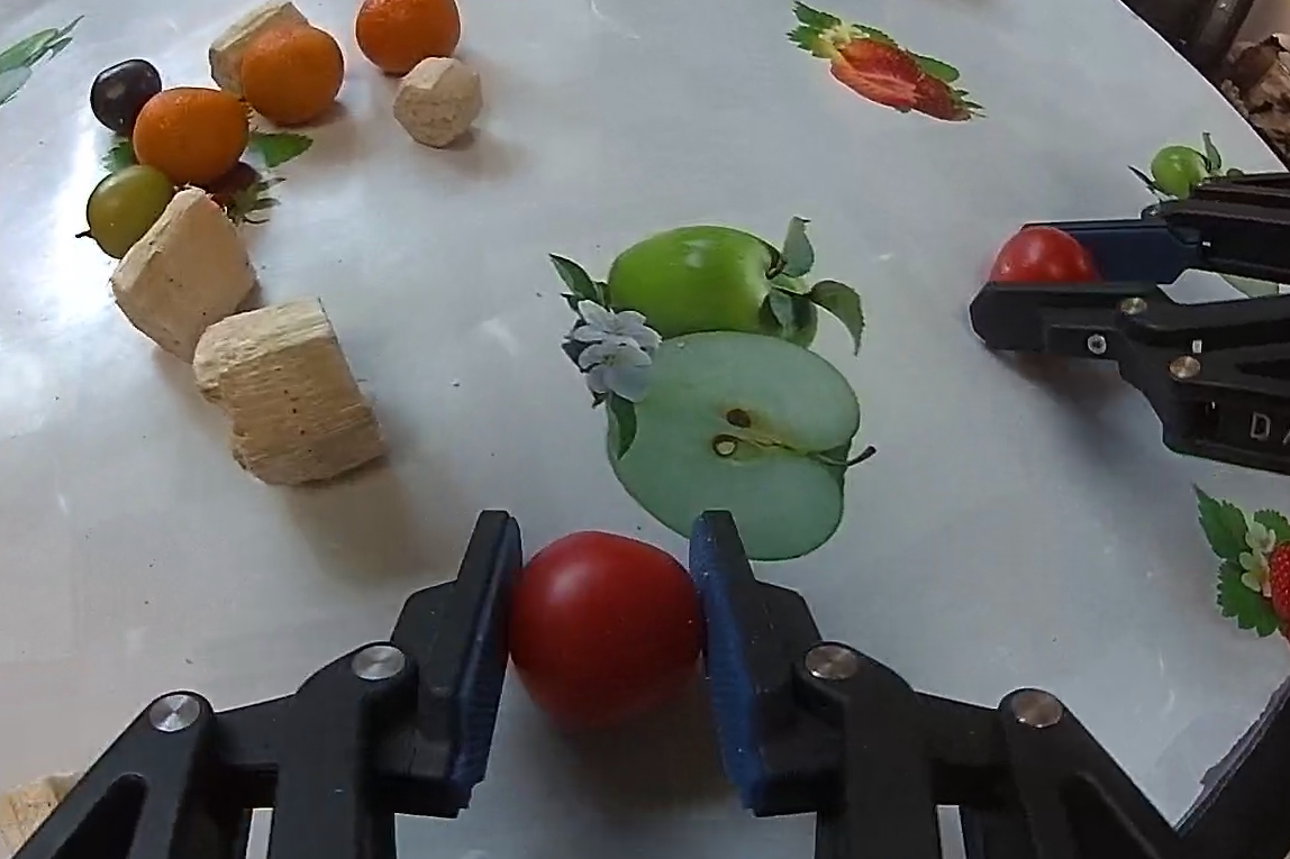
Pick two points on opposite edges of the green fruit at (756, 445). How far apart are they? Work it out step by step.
Real size ≈ 4.9 cm
Edges: (635, 405), (844, 474)
Apparent size = sqrt((844 - 635)^2 + (474 - 405)^2) = 220 px
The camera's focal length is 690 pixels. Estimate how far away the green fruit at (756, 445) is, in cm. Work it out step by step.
Distance = focal length * real size / apparent size = 690 * 4.9 / 220 = 15.4 cm
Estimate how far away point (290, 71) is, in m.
0.187
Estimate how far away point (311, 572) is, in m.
0.122
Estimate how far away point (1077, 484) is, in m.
0.145
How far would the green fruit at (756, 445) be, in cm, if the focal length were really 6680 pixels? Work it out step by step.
Distance = focal length * real size / apparent size = 6680 * 4.9 / 220 = 148.8 cm
